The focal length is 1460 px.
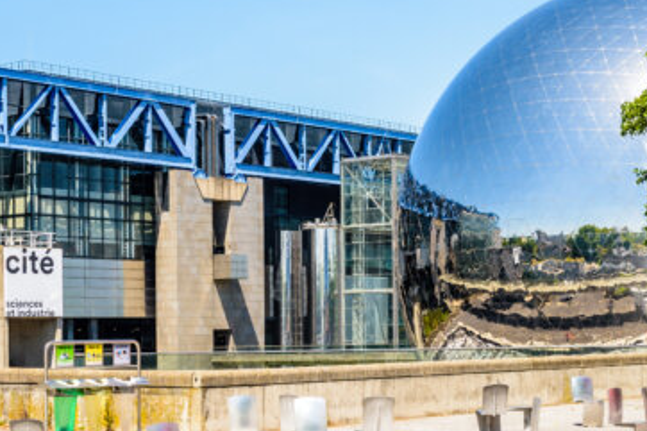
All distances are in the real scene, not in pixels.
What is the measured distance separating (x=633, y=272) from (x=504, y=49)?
1091cm

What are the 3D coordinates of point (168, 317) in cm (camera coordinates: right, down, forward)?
(-841, 553, 8051)

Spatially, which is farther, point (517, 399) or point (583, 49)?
point (583, 49)

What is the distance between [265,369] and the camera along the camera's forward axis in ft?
77.1

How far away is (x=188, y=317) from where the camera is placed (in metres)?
80.6

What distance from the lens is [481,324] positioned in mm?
47633

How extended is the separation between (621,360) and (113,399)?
12.1 metres

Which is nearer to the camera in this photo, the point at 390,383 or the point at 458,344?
the point at 390,383

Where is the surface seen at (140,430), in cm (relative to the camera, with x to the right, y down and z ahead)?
(-274, 320, 2222)

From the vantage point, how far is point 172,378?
73.1 ft

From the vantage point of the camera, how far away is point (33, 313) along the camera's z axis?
5969 centimetres

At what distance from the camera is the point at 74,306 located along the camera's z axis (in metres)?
79.2

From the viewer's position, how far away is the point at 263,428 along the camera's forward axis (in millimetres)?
23084

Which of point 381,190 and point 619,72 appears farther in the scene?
point 381,190

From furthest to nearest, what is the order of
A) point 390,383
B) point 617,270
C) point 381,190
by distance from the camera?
point 381,190
point 617,270
point 390,383

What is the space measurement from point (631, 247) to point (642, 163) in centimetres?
277

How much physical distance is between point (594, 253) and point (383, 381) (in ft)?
66.4

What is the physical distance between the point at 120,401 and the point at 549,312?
24.2m

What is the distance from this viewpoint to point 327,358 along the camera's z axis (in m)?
34.5

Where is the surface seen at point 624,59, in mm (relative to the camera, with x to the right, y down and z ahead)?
(9706, -5001, 46576)

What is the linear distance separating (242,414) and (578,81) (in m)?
29.8

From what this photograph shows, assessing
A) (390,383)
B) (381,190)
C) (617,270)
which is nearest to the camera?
(390,383)

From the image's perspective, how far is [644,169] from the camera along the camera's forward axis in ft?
146
